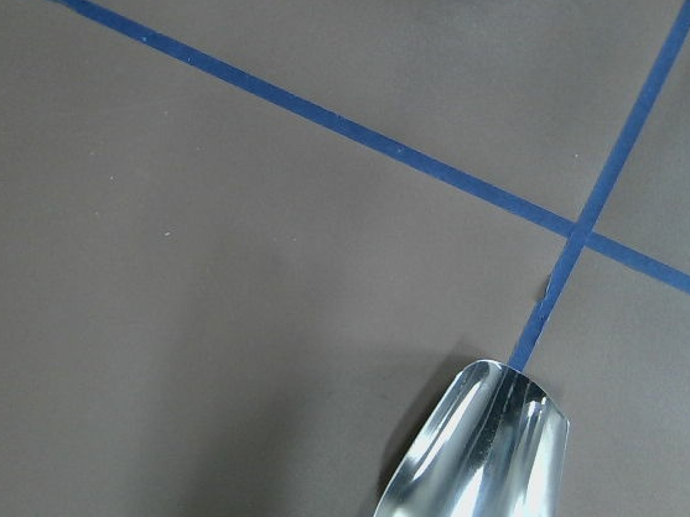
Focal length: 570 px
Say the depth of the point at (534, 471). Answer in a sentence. The range from the camera to the point at (534, 471) is 32.6 cm.
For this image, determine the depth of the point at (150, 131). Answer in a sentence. The camera depth at the point at (150, 131) is 34.6 cm.
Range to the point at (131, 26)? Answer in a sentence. The z-distance from the camera to the point at (131, 26) is 34.5 cm.
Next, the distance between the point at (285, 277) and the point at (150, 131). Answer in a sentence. Measured in 3D, the distance from the point at (285, 277) to the point at (150, 131) is 12.1 cm.
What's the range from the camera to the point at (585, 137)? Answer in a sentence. From the lens, the point at (585, 137) is about 34.4 cm away.
